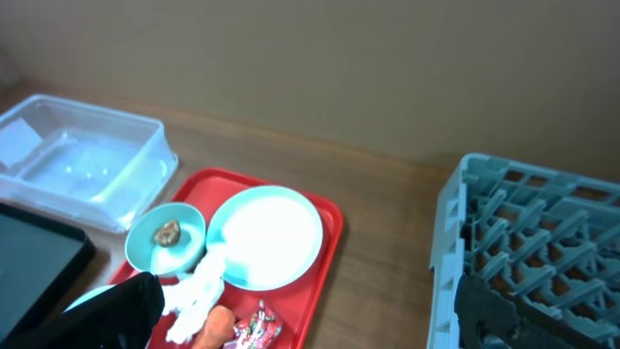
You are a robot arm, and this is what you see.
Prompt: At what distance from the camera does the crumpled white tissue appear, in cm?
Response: ~41.9 cm.

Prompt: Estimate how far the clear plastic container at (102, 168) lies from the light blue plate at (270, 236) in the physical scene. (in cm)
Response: ~38.4 cm.

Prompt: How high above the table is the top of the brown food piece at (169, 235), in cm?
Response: ~3.5 cm.

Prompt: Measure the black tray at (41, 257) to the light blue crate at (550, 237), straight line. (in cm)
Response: ~80.4 cm.

